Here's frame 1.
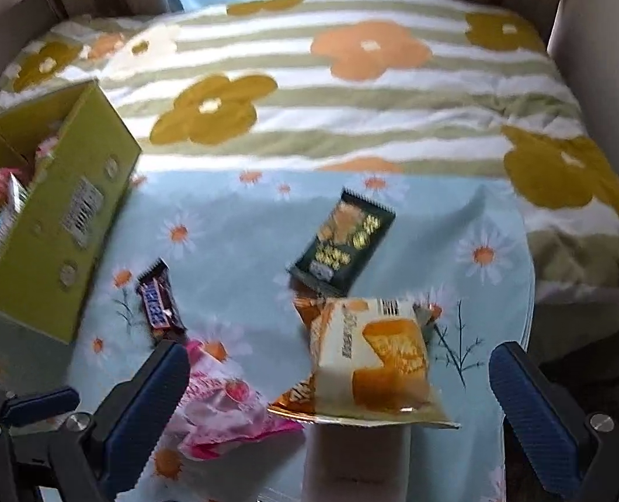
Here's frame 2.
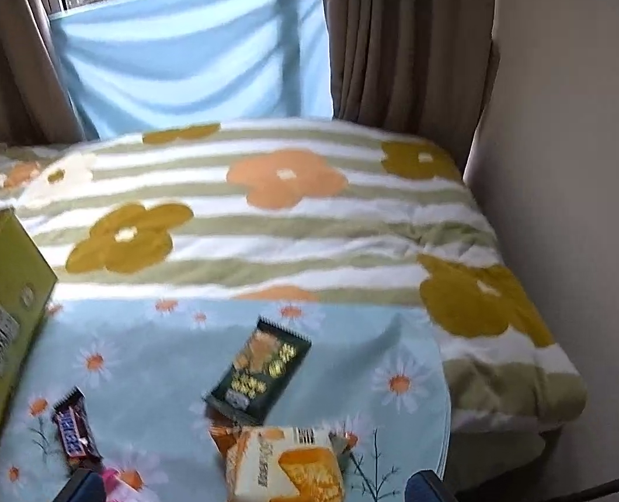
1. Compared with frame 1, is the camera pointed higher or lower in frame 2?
Higher.
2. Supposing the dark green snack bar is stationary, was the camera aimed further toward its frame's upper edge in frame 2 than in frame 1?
Yes.
